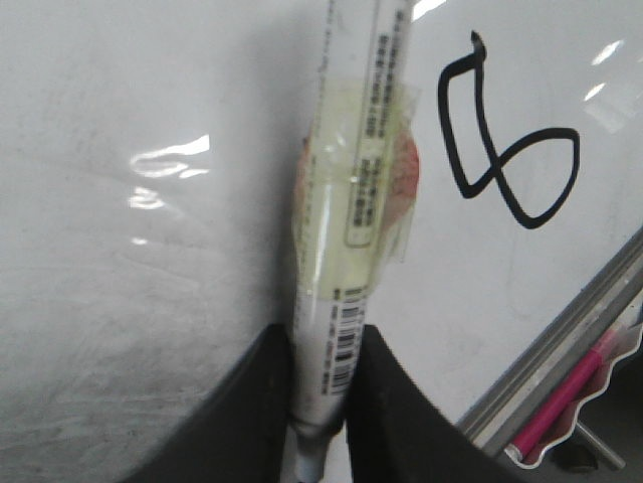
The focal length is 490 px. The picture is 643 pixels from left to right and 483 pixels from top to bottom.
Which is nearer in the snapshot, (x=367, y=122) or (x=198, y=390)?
(x=367, y=122)

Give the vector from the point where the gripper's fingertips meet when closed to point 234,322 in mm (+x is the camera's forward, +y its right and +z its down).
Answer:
(2, -20, -9)

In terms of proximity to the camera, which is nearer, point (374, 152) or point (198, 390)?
point (374, 152)

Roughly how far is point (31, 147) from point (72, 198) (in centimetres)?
1.2

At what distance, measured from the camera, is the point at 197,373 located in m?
0.115

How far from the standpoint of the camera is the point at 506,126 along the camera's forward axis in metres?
0.151

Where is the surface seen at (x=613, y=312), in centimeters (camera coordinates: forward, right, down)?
(18.8, 10.9, 3.4)

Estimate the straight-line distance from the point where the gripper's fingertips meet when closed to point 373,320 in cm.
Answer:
2.7

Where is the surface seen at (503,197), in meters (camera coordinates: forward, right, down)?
(0.155, 0.057, -0.007)

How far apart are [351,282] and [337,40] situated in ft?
0.141

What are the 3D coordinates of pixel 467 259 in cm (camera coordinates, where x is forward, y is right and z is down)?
(15.2, 4.4, 1.2)

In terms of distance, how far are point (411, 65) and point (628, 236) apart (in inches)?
4.71

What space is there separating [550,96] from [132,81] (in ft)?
0.409

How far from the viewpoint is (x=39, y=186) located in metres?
0.095

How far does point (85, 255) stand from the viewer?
10.0 centimetres

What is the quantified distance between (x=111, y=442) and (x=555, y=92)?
0.157 meters

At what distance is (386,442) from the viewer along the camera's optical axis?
0.233 feet

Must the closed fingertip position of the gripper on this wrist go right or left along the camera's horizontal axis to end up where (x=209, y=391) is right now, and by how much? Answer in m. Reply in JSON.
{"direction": "left", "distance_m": 0.026}

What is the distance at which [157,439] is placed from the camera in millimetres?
113

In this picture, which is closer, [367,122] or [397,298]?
[367,122]

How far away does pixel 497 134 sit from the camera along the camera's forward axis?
5.89 inches

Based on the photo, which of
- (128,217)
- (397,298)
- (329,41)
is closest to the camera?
(329,41)

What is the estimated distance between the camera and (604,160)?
0.176 metres

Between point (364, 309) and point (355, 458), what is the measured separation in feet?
0.096

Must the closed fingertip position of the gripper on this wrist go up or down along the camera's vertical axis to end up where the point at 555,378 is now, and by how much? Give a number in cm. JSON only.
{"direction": "down", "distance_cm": 2.2}

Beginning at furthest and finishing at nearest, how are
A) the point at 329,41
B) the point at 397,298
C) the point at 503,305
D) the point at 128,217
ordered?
the point at 503,305, the point at 397,298, the point at 128,217, the point at 329,41

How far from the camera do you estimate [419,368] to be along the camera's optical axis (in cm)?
14.9
